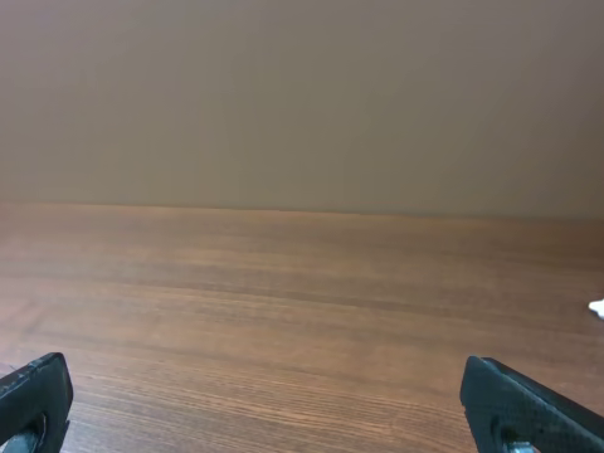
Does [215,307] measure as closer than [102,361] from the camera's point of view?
No

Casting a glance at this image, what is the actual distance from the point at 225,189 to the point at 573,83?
47.6 cm

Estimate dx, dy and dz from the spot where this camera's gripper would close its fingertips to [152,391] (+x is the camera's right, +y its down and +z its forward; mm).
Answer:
(-117, 102, 234)

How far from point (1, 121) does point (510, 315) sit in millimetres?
819

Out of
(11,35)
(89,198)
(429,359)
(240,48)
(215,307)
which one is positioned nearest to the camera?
(429,359)

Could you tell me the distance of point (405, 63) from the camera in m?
0.514

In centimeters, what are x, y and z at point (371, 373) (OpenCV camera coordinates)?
(5.7, 12.2, 34.3)

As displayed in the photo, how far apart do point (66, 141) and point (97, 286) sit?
12.96 inches

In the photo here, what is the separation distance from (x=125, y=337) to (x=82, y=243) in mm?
256

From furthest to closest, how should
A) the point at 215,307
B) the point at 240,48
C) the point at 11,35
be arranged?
the point at 11,35 > the point at 240,48 > the point at 215,307

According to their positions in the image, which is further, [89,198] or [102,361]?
[89,198]

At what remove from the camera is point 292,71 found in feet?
1.787

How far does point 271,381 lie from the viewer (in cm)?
33.6

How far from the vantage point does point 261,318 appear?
16.14 inches

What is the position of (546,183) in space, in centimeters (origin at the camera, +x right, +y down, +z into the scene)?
(31.6, -5.6, 54.6)

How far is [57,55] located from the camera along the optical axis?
600 mm

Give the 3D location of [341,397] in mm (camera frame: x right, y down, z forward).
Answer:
(30, 133, 321)

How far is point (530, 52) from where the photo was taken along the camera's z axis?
48.5 centimetres

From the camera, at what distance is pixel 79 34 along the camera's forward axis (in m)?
0.578

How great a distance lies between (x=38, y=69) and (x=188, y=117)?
26.1cm

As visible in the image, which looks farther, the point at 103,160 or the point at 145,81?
the point at 103,160

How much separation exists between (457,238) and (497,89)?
189mm

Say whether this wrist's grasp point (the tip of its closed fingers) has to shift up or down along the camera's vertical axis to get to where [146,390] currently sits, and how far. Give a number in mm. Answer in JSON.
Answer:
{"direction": "down", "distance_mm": 102}

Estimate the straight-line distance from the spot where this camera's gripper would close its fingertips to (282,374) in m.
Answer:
0.265

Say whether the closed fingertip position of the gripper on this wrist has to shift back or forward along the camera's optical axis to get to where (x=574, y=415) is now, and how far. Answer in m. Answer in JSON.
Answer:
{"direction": "back", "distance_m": 0.027}

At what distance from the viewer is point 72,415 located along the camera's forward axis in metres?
0.308

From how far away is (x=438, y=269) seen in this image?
1.582ft
